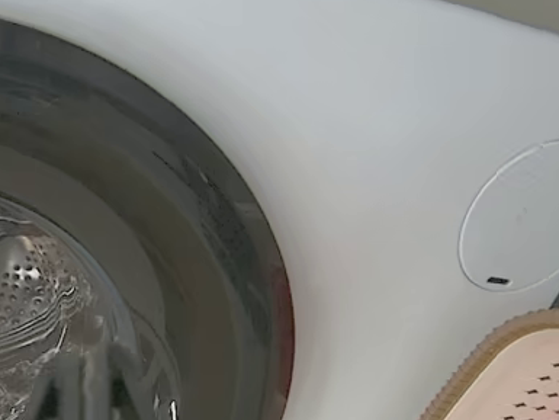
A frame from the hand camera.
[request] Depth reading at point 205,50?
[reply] 384 millimeters
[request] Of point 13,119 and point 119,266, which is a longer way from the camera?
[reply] point 119,266
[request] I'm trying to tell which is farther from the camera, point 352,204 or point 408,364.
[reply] point 408,364
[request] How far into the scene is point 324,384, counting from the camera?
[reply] 530 millimeters
